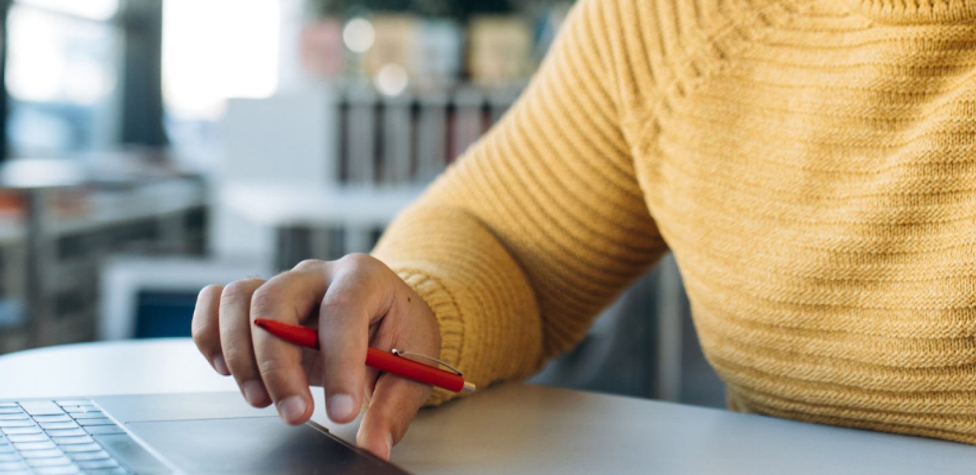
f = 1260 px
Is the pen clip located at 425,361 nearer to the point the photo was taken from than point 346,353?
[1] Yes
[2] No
[2] No
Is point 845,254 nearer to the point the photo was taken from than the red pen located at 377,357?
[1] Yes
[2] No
[2] No
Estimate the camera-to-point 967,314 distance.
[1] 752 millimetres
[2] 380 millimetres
[1] 752 millimetres
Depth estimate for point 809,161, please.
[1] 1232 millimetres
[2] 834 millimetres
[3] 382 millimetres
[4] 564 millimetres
[2] 834 millimetres
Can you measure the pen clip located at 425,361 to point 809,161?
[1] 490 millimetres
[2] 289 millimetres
[2] 289 millimetres
